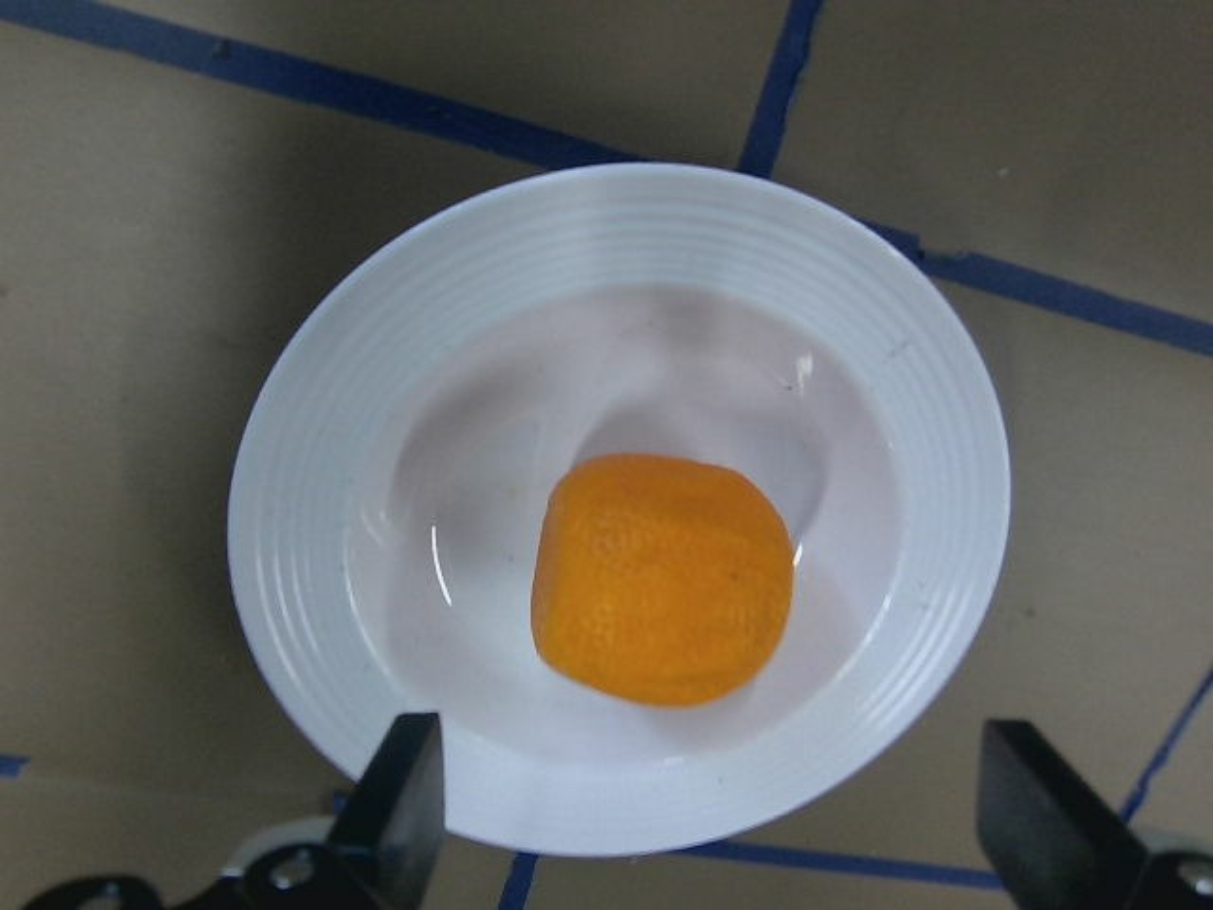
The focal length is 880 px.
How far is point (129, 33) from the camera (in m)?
0.229
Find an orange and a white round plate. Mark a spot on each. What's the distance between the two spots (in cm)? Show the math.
Orange: at (664, 569), depth ~ 22.6 cm
White round plate: at (702, 313), depth ~ 25.0 cm
Gap in the image plane ~ 7.1 cm
Depth gap = 25.0 - 22.6 = 2.4 cm
Total distance = sqrt(gap in the image plane**2 + depth gap**2) = sqrt(7.1**2 + 2.4**2) = 7.5 cm
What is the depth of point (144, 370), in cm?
26.3
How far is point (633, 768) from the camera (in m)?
0.285
